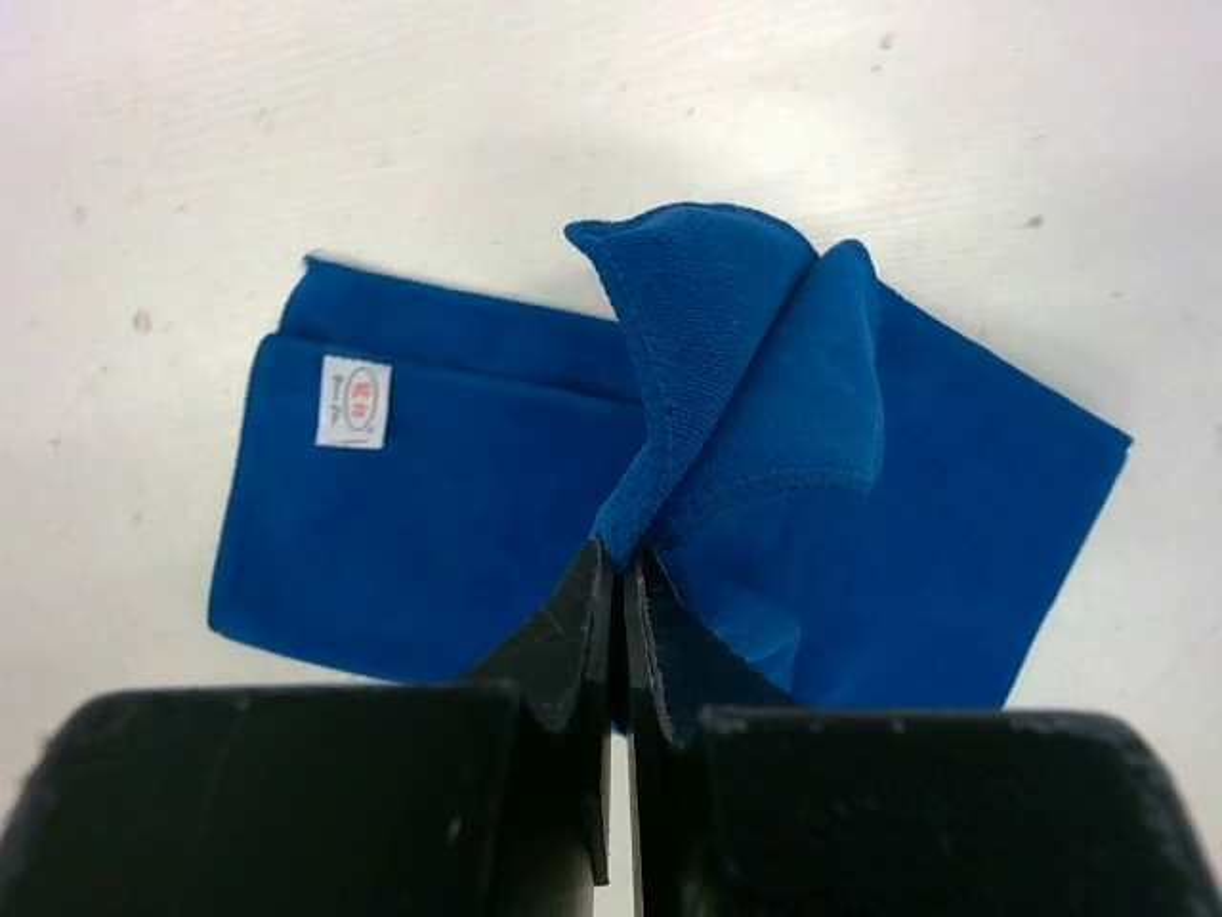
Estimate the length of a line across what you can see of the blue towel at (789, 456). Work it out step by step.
Physical size ≈ 34.2 cm
Opposite edges: (244, 423), (1113, 476)
Size in the image = sqrt((1113 - 244)^2 + (476 - 423)^2) = 871 px
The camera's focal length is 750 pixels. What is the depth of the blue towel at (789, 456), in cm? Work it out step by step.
Depth = focal length * physical size / size in the image = 750 * 34.2 / 871 = 29.4 cm
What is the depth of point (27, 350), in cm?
30.6
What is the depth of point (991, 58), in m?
0.262
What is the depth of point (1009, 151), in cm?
26.7
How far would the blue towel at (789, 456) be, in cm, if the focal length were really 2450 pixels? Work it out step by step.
Depth = focal length * physical size / size in the image = 2450 * 34.2 / 871 = 96.2 cm
